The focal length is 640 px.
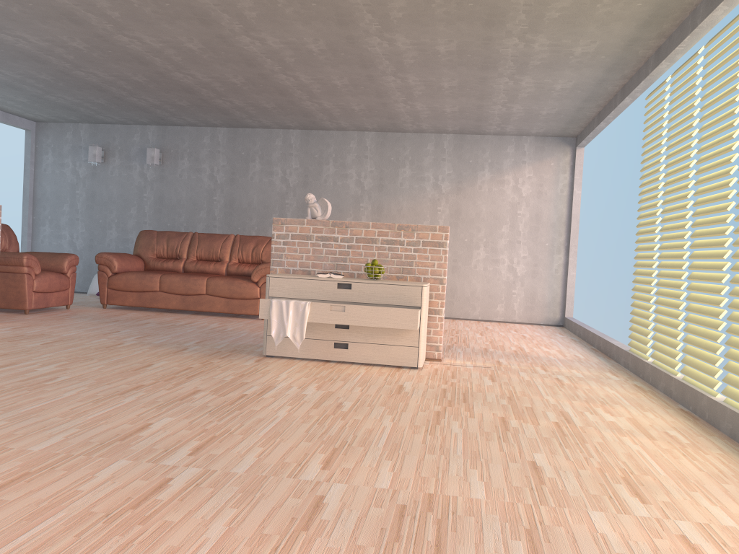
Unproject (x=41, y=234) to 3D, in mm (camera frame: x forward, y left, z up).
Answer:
(9432, 4834, 622)

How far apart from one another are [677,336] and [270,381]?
2586 millimetres

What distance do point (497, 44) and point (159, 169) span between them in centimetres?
581

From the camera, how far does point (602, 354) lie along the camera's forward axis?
5924 millimetres

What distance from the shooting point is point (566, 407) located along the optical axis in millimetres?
3609

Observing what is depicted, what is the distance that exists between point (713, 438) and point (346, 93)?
4.87 metres

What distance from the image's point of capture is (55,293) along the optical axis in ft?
22.7

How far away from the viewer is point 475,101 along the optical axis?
6.71 metres

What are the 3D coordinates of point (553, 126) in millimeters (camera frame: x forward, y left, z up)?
(7718, -2224, 1815)

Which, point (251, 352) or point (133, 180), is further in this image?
point (133, 180)

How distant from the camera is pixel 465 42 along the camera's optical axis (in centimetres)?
493

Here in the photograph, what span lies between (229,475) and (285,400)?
116 cm

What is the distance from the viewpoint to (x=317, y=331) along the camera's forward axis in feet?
15.3

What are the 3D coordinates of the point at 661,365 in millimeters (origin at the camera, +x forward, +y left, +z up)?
(4419, -2016, -610)

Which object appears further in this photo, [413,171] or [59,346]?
[413,171]

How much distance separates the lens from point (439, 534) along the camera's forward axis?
185 centimetres

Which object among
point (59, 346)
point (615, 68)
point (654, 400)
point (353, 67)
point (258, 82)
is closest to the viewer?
point (654, 400)

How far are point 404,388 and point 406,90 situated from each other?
3.61 meters

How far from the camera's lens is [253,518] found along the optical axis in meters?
1.90

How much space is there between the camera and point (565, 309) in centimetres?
830

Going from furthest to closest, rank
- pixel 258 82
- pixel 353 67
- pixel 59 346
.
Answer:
pixel 258 82 → pixel 353 67 → pixel 59 346

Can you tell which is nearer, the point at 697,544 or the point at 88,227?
the point at 697,544

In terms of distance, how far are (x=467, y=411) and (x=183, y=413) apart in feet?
4.74
